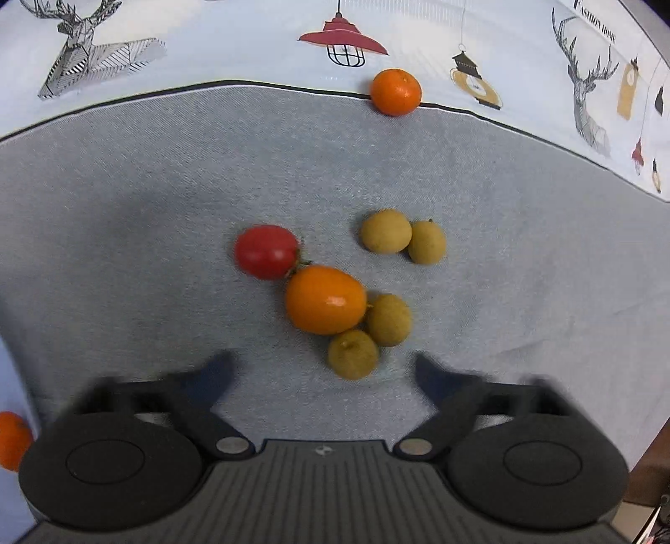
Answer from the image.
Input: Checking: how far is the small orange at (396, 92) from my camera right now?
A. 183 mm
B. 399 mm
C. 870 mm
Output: A
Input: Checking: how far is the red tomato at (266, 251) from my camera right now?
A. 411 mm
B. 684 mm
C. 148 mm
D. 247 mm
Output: C
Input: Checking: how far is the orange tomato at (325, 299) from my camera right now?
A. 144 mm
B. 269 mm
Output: A
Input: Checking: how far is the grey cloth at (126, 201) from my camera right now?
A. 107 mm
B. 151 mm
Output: B
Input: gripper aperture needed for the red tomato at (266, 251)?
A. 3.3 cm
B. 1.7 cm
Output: A
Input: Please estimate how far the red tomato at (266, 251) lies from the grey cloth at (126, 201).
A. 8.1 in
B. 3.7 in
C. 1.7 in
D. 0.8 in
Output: B
